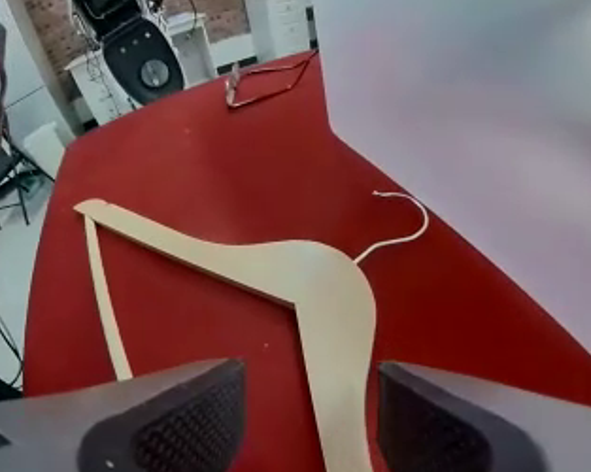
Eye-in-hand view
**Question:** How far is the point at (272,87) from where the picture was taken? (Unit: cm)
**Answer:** 38.9cm

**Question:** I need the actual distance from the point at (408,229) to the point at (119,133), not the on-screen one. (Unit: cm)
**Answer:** 42.6cm

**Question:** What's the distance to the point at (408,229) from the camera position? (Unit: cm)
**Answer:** 18.6cm

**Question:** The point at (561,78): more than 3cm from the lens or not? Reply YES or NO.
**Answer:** YES

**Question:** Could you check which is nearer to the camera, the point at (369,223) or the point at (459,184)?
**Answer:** The point at (459,184)

